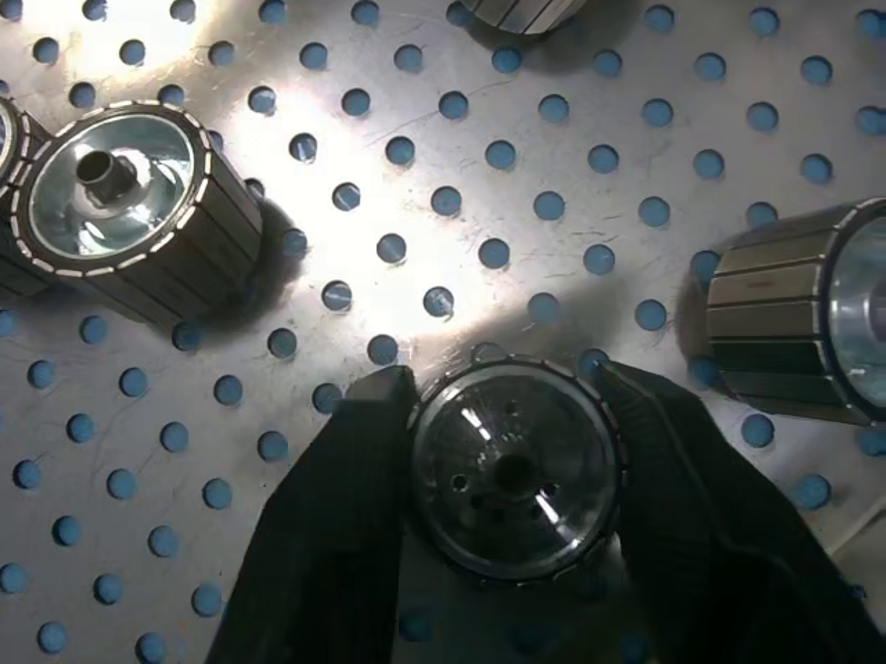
Cropping slivers off the image's upper edge, which object is lost sooner, the metal roller at pixel [798, 289] or the faceted silver roller at pixel [518, 459]?
=> The metal roller.
To bring the metal roller at pixel [798, 289] toward the faceted silver roller at pixel [518, 459], should the gripper drag it rightward in the image?
=> No.
With the camera held level facing south, which way from centre lies the metal roller at pixel [798, 289], east or west?
=> West.
